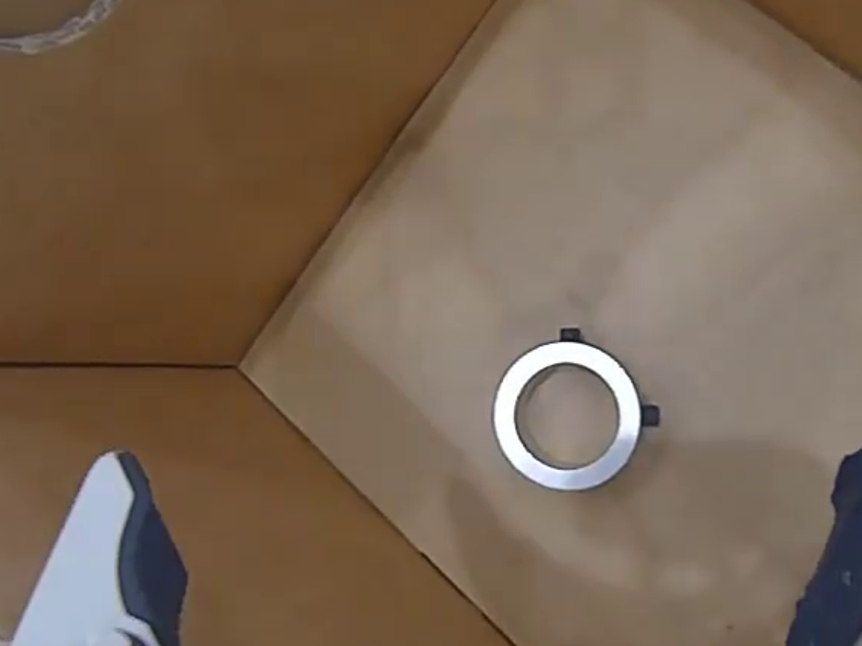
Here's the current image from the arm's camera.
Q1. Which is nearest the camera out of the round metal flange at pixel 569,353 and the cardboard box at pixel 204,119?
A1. the cardboard box

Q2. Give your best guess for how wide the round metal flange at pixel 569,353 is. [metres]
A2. about 0.049 metres

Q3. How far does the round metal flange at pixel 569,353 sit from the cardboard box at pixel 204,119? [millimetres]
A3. about 125 millimetres

